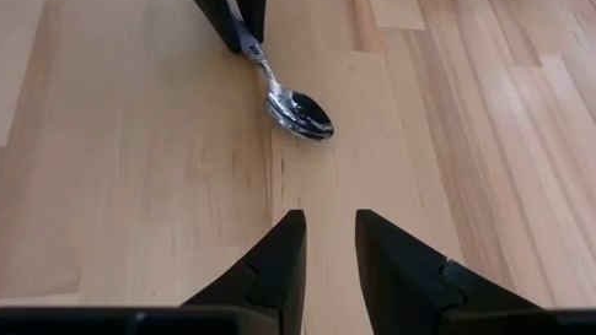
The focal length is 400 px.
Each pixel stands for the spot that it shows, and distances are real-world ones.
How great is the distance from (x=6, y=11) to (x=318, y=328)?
0.875ft

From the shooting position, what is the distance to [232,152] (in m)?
0.23

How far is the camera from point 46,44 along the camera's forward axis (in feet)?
0.79

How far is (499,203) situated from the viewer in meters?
0.25

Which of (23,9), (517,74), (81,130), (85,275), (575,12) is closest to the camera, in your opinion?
(85,275)

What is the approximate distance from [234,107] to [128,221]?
9.1 cm

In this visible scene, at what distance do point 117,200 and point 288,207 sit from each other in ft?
0.30

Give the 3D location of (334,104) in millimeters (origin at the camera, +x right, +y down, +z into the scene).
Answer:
(24, -41, 262)

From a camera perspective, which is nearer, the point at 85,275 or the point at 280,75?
the point at 85,275

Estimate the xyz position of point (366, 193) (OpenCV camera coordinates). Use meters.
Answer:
(0.041, 0.015, 0.238)

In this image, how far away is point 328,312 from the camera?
0.20 meters

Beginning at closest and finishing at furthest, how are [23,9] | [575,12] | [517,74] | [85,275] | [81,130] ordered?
[85,275], [81,130], [23,9], [517,74], [575,12]

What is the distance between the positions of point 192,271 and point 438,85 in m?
0.21

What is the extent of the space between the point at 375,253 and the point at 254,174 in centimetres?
14.3

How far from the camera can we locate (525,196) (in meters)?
0.26

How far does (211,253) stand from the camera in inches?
8.11

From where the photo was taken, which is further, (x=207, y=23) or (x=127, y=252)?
(x=207, y=23)

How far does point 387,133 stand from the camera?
260 millimetres

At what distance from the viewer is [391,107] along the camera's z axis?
270 mm

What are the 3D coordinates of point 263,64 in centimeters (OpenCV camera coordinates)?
(-2.2, -6.6, 25.4)

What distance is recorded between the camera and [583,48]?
337 mm

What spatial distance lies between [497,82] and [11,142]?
0.32 m

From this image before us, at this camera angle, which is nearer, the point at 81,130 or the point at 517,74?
the point at 81,130
